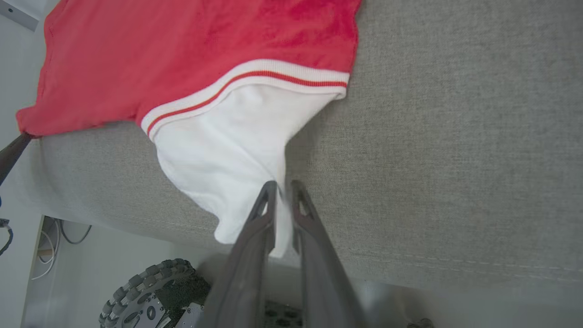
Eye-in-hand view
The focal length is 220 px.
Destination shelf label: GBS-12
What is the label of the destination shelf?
The destination shelf label is GBS-12.
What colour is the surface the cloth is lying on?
The surface under the cloth is grey.
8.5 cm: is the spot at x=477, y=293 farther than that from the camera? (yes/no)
yes
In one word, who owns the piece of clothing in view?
Unknown
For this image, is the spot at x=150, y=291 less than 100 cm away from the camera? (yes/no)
yes
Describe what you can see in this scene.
A red and white piece of fabric with a striped band lies on a grey woven surface. Gripper fingers reach in from the bottom edge near the white part of the fabric. Below the edge of the surface, there is a round, dark, chunky-treaded object at the lower left, and some cables are visible at the far left.
